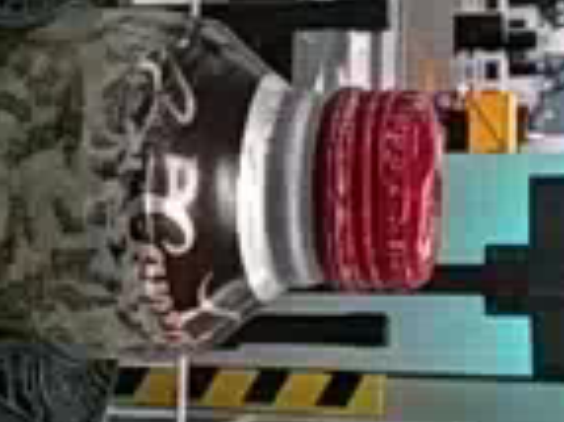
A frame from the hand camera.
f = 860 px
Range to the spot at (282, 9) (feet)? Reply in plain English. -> Maybe 5.5 ft.
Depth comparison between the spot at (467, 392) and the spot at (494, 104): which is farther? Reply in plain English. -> The spot at (494, 104), by depth.
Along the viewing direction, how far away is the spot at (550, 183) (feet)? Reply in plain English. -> Its depth is about 4.6 ft.
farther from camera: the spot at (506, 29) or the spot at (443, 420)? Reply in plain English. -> The spot at (506, 29) sits farther back.
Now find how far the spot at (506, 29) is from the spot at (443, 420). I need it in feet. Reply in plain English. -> I'd say 24.3 ft.
